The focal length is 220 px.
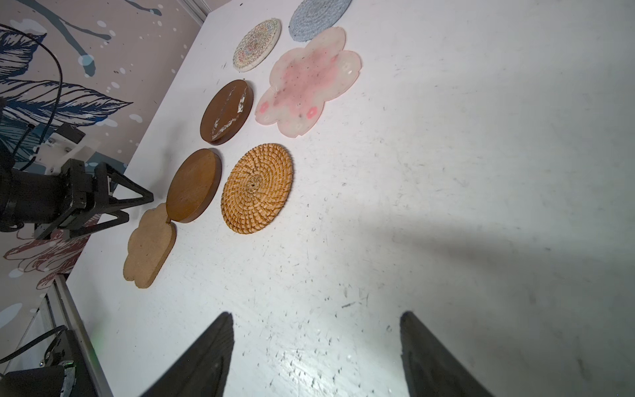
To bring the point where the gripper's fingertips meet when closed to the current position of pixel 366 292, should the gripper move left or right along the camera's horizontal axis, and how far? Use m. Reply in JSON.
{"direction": "right", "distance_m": 0.038}

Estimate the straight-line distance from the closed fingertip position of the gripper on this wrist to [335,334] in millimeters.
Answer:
88

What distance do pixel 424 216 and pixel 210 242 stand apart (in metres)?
0.242

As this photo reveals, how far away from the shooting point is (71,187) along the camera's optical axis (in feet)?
0.894

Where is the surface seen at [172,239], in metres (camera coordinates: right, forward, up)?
(-0.205, 0.315, -0.058)

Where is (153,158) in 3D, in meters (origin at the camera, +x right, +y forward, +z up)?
(-0.334, 0.457, 0.070)

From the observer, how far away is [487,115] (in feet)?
0.543

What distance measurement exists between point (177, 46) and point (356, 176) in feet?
2.339

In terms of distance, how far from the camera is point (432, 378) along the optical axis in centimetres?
6.9

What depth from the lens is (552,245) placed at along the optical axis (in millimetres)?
125

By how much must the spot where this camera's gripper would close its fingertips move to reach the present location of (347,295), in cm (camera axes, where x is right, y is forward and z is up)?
(2.5, 7.7, -2.2)

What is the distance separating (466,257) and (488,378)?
0.060m

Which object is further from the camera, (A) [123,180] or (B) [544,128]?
(A) [123,180]

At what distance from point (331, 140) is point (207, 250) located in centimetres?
19.4

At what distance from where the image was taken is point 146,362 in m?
0.260

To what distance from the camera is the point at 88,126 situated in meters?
0.514

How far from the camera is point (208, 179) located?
0.309 meters

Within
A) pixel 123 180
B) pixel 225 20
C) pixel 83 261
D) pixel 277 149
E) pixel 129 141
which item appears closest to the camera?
pixel 277 149

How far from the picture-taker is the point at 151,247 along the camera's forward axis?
0.332 metres

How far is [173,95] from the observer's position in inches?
21.00

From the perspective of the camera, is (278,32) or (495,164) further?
(278,32)

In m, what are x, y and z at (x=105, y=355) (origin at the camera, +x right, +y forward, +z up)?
(-0.291, 0.306, -0.206)

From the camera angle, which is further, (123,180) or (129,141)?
(129,141)

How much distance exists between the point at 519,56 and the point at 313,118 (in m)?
0.182

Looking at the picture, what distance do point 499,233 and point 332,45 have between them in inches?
10.48

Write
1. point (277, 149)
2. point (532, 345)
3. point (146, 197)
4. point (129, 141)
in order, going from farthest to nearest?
point (129, 141) → point (146, 197) → point (277, 149) → point (532, 345)

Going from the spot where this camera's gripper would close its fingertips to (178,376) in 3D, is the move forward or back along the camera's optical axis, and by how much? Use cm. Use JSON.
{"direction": "back", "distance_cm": 3.2}
